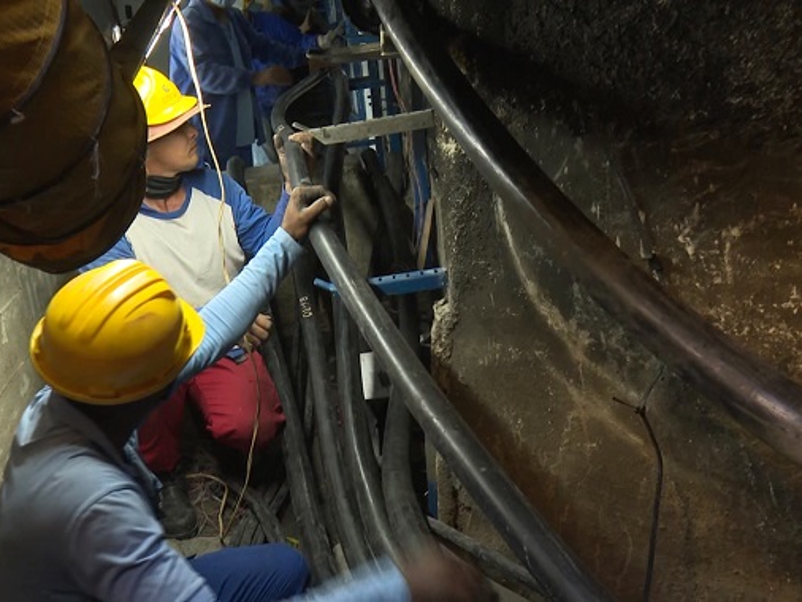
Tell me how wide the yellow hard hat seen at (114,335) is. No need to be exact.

22 centimetres.

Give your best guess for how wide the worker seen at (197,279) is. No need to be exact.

52 centimetres.

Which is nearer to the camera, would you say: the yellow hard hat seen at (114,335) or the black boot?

The yellow hard hat.

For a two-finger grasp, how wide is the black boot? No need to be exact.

9 centimetres.

